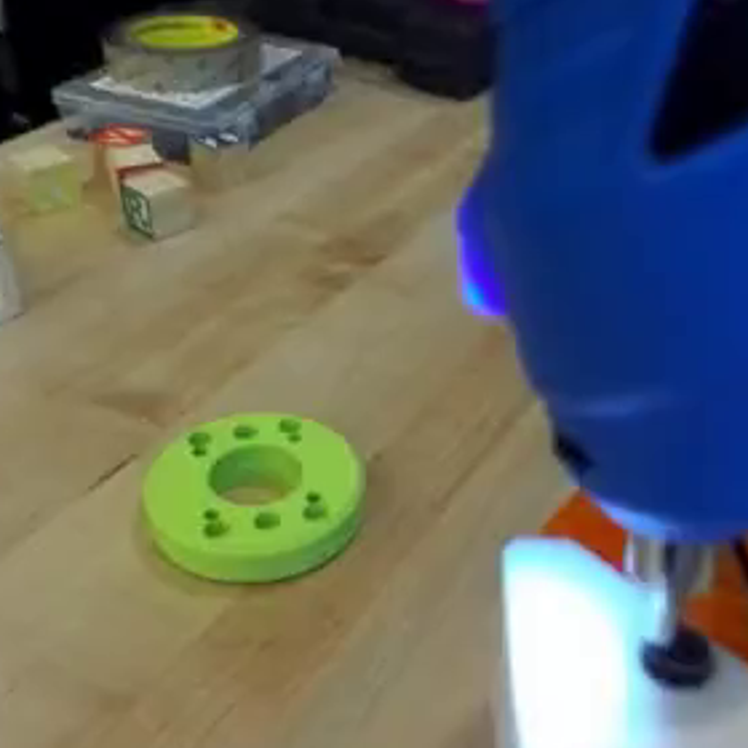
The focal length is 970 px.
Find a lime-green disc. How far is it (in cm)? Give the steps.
Pixel: (255, 482)
Endpoints: (142, 498), (361, 498)
Size in the image = 361 - 142 = 219 px
True size ≈ 8.6 cm
Distance from the camera = focal length · true size / size in the image = 970 · 8.6 / 219 = 38.1 cm
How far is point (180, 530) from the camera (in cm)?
37.1
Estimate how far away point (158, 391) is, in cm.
47.0
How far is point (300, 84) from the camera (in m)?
0.747
